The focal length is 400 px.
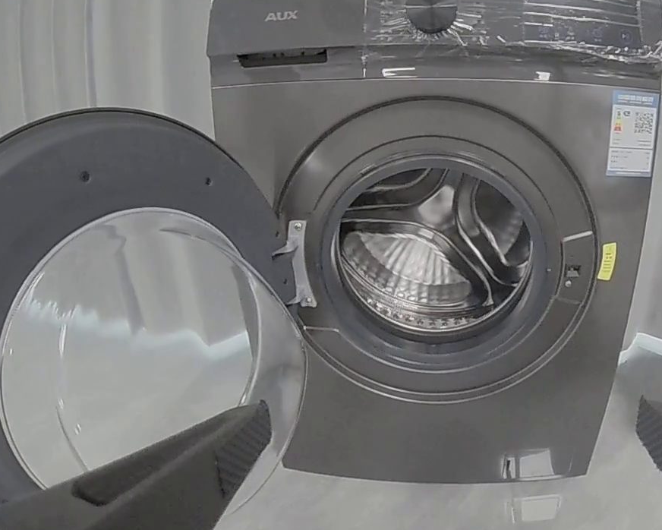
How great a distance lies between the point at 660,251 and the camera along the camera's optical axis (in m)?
0.84

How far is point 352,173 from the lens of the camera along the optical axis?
0.51 metres

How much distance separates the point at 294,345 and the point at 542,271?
13.38 inches

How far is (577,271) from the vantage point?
476 mm

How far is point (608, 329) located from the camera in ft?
1.61

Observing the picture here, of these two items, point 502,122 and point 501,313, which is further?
point 501,313

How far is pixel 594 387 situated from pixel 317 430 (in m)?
0.49

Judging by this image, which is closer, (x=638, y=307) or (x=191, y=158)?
(x=191, y=158)

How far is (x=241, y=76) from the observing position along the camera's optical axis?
19.30 inches

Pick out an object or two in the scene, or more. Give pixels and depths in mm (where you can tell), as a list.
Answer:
- door [83, 297]
- washing machine [446, 69]: 412 mm

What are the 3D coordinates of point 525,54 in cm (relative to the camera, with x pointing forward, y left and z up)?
(37.5, -21.6, 24.5)

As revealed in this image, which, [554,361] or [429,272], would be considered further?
[429,272]

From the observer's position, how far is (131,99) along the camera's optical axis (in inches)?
39.21

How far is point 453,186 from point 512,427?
18.59 inches

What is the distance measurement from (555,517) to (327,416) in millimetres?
459

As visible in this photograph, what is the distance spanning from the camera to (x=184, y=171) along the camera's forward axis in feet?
1.26

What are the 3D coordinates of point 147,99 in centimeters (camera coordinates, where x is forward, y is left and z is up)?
(98.3, 50.4, 41.2)

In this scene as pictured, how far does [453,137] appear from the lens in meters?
0.46
